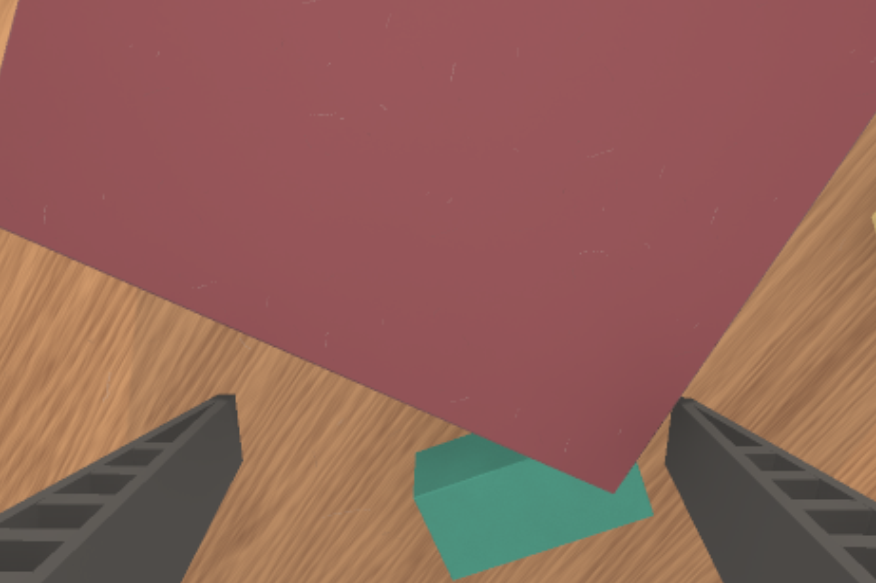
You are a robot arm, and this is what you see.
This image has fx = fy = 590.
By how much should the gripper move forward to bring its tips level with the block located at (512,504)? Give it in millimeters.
about 43mm
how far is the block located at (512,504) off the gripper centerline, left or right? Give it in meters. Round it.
right: 0.02m
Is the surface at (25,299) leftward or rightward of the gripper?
left
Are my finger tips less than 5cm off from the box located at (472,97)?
no
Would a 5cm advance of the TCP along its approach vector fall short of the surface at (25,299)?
yes
